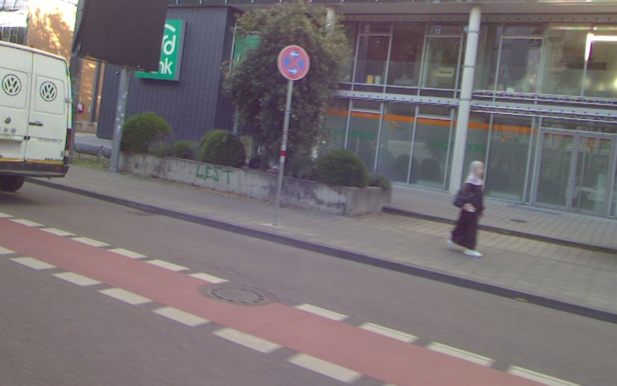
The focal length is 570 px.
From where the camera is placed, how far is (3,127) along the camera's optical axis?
29.1ft

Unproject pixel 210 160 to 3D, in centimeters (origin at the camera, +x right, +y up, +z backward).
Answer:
(-250, 81, -1444)

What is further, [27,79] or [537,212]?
[537,212]

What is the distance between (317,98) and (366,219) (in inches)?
123

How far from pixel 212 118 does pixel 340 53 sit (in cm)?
1145

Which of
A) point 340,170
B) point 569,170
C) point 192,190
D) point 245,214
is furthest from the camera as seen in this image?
point 569,170

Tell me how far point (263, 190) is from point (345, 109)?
10.8 m

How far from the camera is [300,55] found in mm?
10326

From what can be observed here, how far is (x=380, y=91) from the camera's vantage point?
72.7 ft

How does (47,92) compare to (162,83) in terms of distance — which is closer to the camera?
(47,92)

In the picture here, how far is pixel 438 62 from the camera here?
859 inches

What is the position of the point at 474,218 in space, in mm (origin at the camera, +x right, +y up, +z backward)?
(2817, -409, -9882)

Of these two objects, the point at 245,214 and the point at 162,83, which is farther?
the point at 162,83

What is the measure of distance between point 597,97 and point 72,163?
53.8 feet

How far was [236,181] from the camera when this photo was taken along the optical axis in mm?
13921

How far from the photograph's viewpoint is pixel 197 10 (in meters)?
24.5

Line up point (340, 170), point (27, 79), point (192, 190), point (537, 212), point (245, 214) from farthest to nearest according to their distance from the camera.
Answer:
point (537, 212) > point (192, 190) > point (340, 170) > point (245, 214) > point (27, 79)

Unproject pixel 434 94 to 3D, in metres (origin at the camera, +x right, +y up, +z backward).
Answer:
(4.67, 3.54, -21.11)

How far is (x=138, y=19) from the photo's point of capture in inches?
568

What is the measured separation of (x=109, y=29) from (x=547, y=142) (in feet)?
46.7

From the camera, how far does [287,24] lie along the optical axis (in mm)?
13040

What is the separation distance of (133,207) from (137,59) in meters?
4.97

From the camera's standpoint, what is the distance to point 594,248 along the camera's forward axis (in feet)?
39.0
